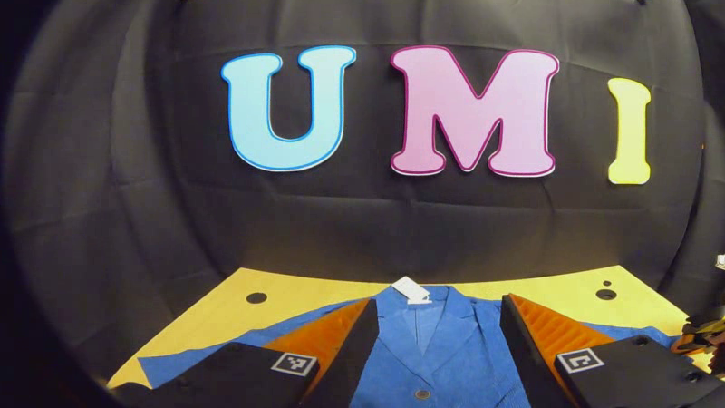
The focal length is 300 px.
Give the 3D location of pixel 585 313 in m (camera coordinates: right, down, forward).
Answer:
(0.498, 0.320, 0.490)

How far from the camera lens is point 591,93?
51.3 cm

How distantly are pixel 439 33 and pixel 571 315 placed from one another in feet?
2.693

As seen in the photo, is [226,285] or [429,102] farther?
[226,285]

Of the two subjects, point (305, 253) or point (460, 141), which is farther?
point (305, 253)

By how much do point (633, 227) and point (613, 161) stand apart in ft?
0.924

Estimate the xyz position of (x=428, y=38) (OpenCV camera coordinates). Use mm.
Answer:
(129, -427, 548)

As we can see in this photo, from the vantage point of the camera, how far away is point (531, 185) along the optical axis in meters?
0.621

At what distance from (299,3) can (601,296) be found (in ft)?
3.843

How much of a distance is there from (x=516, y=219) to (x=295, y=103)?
0.636 m

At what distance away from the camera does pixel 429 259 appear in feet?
2.406

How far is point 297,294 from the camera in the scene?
0.728 m

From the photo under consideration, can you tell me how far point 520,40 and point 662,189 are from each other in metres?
0.719

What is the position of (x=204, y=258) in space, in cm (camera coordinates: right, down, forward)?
(-54.9, 21.8, 86.9)

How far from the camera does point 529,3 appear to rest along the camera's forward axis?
0.469 m

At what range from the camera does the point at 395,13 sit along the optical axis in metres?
0.539

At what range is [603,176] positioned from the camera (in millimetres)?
577

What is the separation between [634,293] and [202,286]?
1339 mm

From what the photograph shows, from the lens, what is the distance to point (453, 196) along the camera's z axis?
2.171 ft

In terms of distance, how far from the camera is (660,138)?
498 mm
